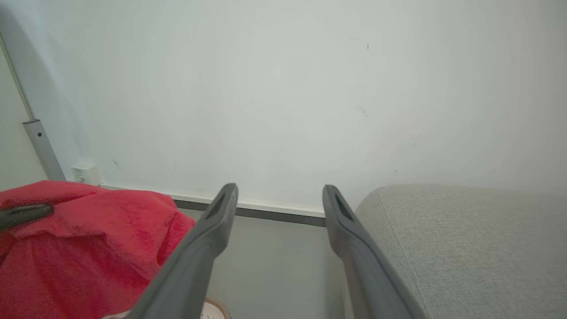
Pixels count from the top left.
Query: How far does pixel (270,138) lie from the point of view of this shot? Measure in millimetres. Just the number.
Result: 695
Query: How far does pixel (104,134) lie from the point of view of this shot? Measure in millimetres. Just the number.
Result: 792
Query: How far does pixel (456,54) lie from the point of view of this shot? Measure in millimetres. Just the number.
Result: 508
